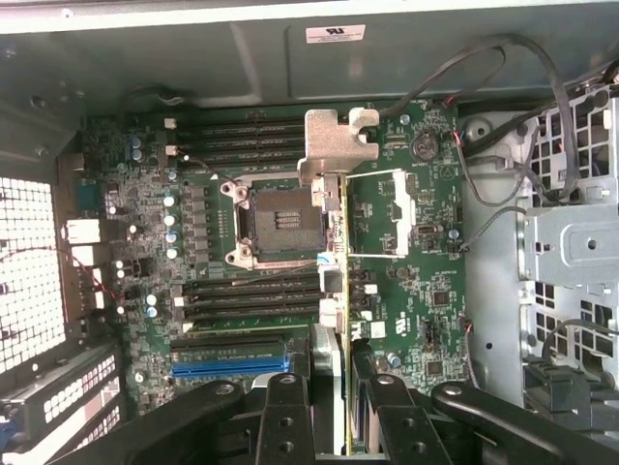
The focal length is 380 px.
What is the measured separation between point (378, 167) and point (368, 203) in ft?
0.100

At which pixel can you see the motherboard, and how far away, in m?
(426, 292), 0.313 m

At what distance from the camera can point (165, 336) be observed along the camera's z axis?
0.310 metres

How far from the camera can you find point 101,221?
0.920ft

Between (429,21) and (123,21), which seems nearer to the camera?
(123,21)

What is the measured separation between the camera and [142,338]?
0.309 metres

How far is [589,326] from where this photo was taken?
0.836ft

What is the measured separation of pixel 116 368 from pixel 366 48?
29.4 centimetres

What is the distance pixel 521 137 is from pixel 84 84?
0.339 m

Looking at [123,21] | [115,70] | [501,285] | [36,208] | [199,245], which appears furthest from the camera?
[501,285]

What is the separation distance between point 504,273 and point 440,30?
0.716 ft

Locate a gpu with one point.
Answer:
(345, 223)

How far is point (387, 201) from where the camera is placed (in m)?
0.309

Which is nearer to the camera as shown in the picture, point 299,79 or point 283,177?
point 299,79

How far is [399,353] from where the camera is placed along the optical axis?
314 mm

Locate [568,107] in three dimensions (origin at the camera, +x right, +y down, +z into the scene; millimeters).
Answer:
(155, -78, 224)

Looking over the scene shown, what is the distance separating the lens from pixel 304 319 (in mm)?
307

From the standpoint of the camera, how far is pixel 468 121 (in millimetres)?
321

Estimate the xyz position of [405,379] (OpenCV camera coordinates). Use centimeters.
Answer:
(8.1, 11.8, 31.5)
